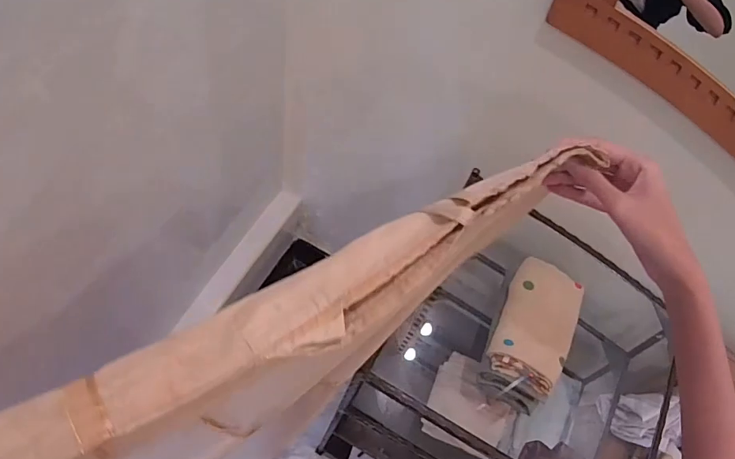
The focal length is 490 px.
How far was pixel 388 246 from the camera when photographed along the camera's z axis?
349mm

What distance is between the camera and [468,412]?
3.457 ft

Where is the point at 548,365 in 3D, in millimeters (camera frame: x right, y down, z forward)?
(368, 249, 894)

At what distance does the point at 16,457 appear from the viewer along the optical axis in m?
0.230

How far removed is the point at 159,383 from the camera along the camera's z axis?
0.286 meters

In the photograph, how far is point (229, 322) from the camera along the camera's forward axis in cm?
32.3

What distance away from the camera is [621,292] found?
1.150 metres

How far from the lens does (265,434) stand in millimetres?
673

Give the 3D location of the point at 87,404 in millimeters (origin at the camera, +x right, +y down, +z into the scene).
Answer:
(-185, 112, 268)

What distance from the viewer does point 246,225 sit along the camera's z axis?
1.429 metres

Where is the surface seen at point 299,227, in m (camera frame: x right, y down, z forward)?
(-0.221, -0.008, 1.577)

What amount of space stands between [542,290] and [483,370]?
21.3 cm

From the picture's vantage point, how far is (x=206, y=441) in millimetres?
491

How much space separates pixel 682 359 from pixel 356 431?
881mm
